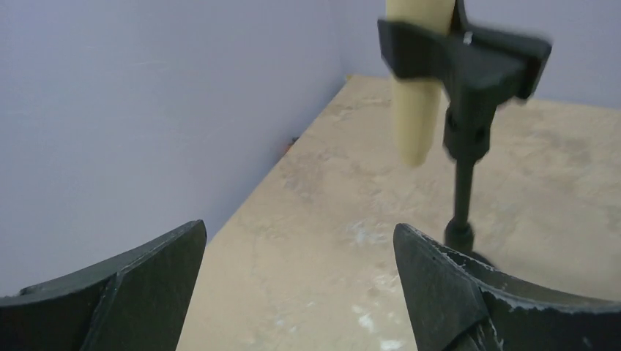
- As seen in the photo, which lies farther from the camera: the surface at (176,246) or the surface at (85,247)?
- the surface at (85,247)
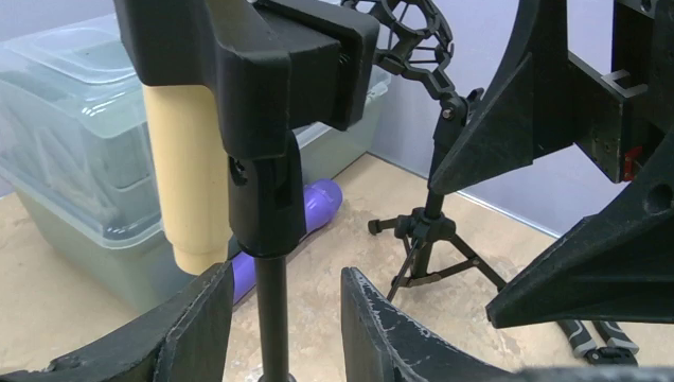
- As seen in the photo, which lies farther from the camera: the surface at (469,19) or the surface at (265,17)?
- the surface at (469,19)
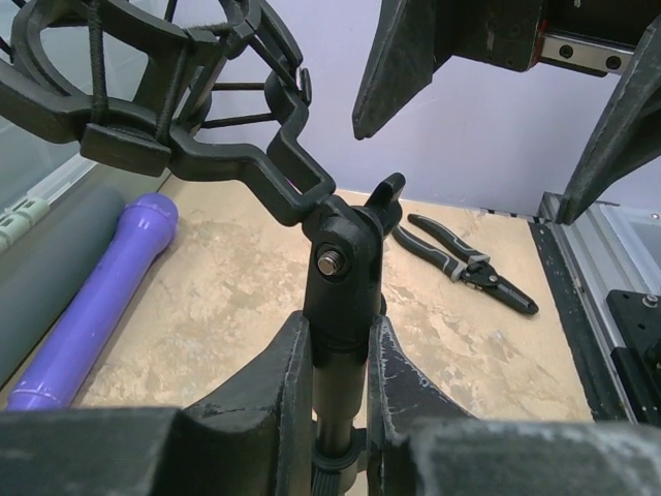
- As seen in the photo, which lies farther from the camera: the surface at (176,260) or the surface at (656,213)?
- the surface at (656,213)
